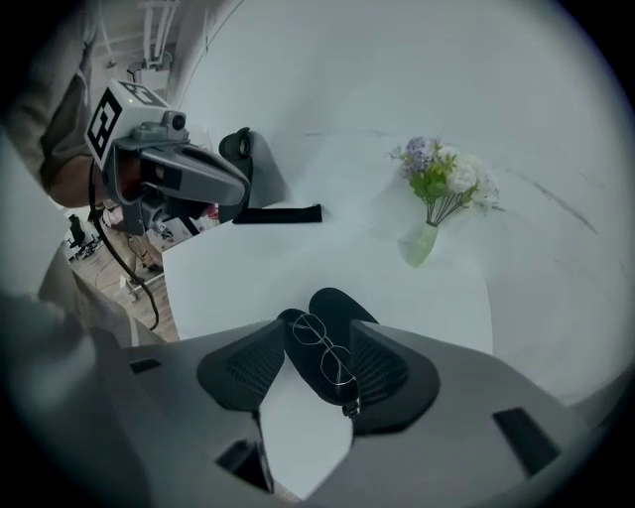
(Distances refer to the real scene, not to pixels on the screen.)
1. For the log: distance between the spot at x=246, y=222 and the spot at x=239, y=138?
0.496 meters
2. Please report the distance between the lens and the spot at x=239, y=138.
0.614 meters
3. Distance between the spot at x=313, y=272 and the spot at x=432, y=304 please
0.289 meters
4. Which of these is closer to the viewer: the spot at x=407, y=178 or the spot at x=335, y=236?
The spot at x=407, y=178
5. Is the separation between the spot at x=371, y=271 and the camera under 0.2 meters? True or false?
False
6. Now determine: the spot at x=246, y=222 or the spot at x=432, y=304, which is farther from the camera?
The spot at x=246, y=222
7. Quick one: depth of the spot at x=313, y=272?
0.365 meters
